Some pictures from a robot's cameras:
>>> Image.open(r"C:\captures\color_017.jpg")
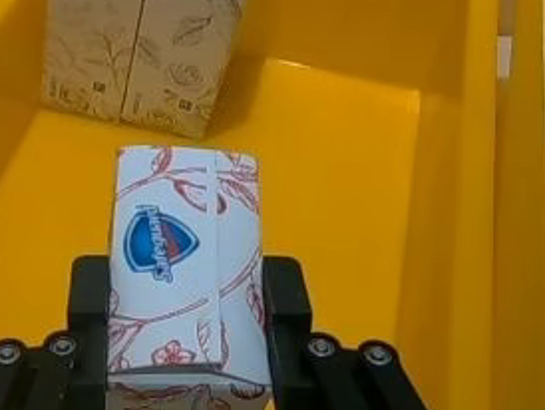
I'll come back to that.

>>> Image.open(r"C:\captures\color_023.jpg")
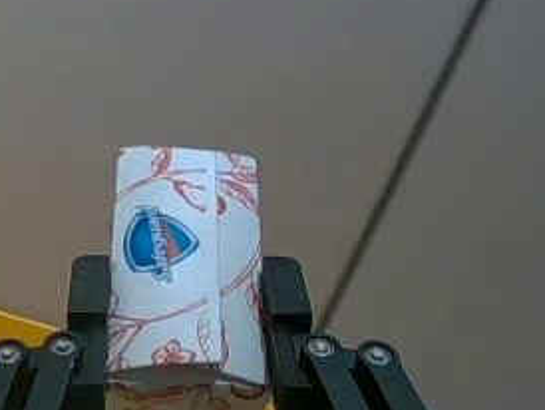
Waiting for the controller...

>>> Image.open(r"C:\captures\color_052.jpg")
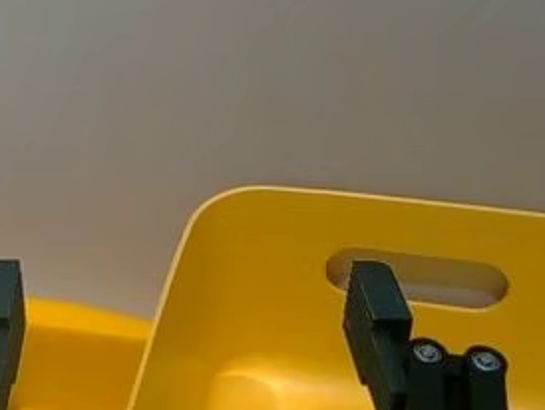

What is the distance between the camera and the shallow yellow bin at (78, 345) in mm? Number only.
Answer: 355
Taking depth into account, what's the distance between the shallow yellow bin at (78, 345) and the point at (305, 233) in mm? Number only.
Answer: 116
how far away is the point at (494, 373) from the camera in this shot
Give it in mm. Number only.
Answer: 155
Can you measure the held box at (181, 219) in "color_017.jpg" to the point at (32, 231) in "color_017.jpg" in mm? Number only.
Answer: 138
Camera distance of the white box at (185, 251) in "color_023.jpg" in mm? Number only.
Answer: 166
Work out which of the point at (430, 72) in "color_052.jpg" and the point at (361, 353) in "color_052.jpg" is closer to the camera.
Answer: point at (361, 353) in "color_052.jpg"
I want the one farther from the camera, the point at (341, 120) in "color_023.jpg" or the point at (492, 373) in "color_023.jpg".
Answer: point at (492, 373) in "color_023.jpg"
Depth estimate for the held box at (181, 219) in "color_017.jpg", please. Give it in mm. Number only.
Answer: 170
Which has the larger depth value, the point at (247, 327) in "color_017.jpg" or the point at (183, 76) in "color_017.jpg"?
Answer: point at (183, 76) in "color_017.jpg"
